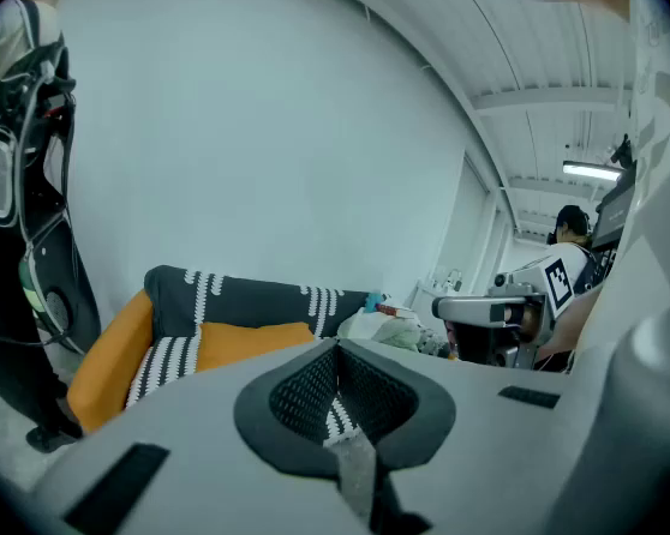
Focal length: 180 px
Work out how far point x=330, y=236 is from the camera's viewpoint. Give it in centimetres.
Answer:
approximately 103.5 centimetres
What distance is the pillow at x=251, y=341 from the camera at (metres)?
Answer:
approximately 0.647 metres
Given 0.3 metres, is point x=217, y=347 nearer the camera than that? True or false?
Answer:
false
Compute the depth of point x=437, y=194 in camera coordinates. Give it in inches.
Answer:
approximately 58.3 inches
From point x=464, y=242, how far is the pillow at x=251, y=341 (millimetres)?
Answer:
approximately 2959 millimetres
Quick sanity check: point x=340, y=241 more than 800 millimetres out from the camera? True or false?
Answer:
true
